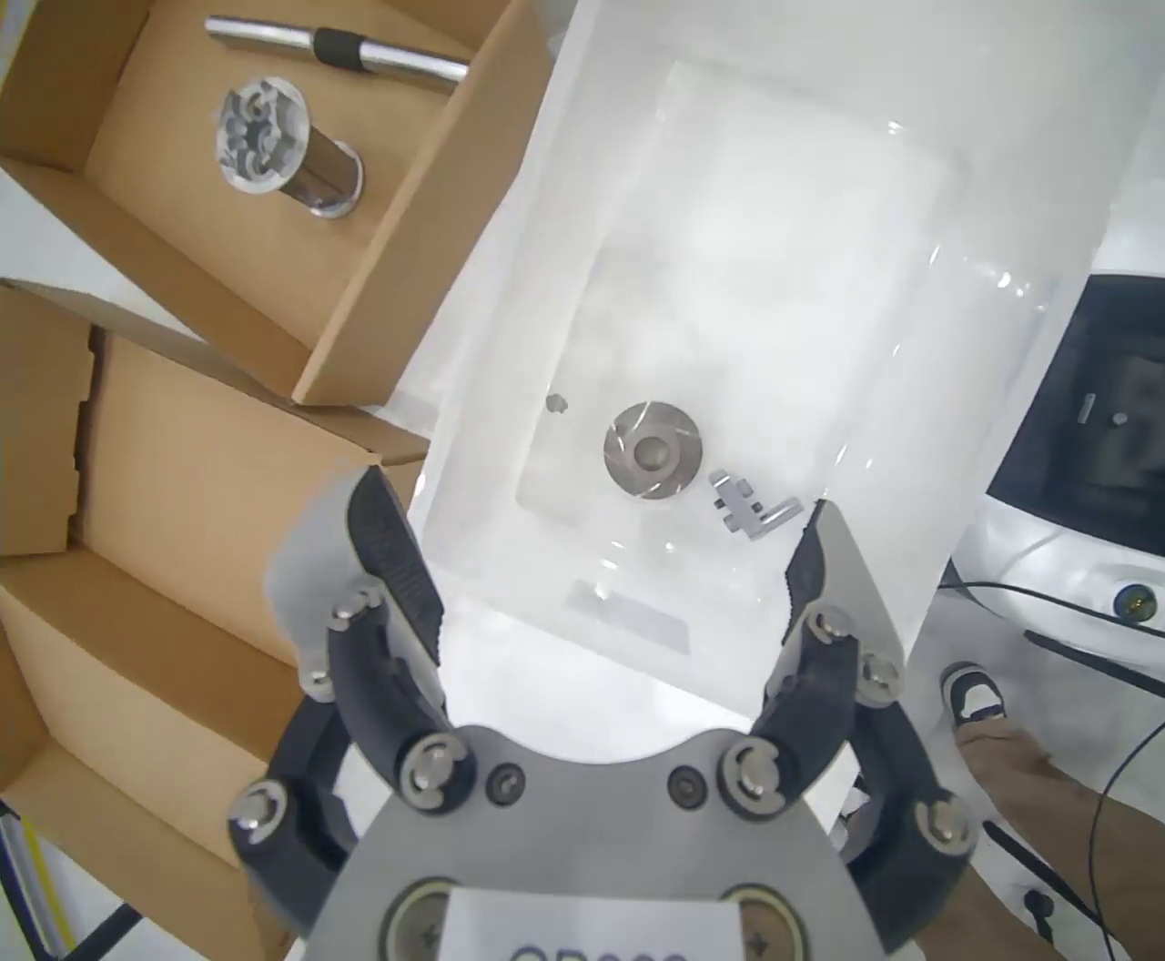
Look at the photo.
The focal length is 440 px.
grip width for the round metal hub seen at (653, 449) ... 5.4 cm
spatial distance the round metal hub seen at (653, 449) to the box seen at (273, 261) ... 26.4 cm
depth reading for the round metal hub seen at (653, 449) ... 24.0 cm
